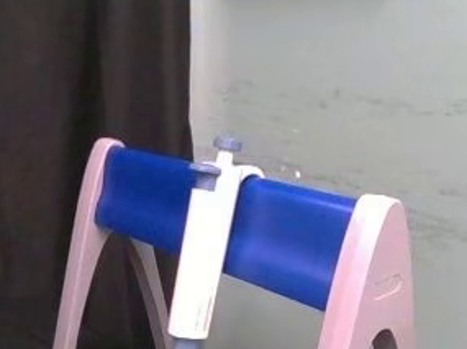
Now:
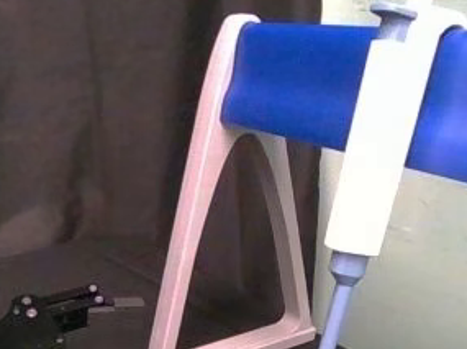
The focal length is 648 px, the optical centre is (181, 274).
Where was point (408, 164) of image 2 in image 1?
[225, 272]
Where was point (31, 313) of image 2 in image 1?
out of view
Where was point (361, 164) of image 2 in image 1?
[188, 275]
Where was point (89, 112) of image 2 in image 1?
out of view
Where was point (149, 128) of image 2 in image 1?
[42, 203]
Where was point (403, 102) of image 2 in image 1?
[215, 232]
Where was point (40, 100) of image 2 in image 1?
out of view
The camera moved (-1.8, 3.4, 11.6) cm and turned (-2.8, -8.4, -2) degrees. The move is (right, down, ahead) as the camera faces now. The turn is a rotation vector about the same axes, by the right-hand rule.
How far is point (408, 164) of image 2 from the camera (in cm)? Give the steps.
Same point in image 1: (225, 272)
Lens distortion: small
With the camera's turn undone = (225, 272) rotated by (2.8, 8.4, 2) degrees = (323, 243)
Disparity in x = 323 - 408 = -85 px
Pixels from centre = 323 - 181 = 142 px
Depth = (focal length * move right - pixels from centre * move ahead) / disparity = (648 * (-1.8) - 142 * 11.6) / (-85) = (-1166.4 - 1647.2) / (-85) = -2813.6 / (-85) = 33.1 cm
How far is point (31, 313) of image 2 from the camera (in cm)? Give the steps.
Same point in image 1: out of view, so can't triangulate
Depth ~ 35.9 cm
